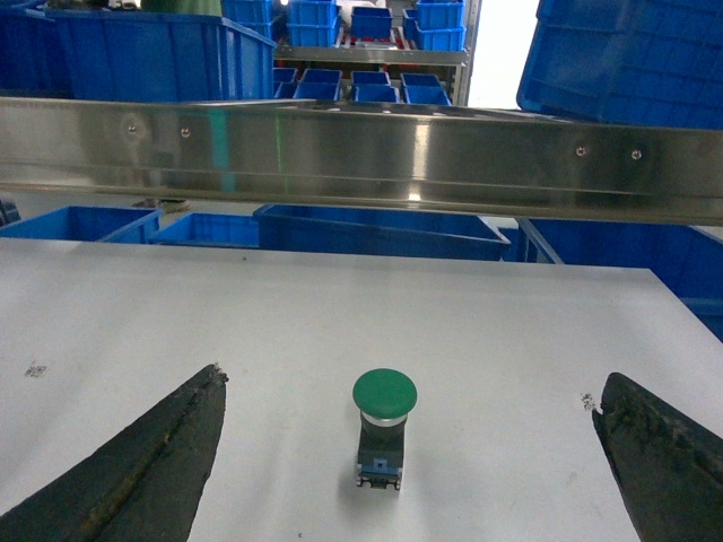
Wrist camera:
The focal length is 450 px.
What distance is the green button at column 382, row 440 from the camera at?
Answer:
26.9 centimeters
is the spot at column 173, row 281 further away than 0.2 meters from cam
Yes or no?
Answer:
Yes
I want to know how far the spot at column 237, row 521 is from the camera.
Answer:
27.4 centimeters
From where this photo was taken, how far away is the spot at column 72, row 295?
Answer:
47.9 centimeters
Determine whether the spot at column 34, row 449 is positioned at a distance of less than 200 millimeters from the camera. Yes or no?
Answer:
No
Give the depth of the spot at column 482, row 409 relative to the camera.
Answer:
36.0 centimeters
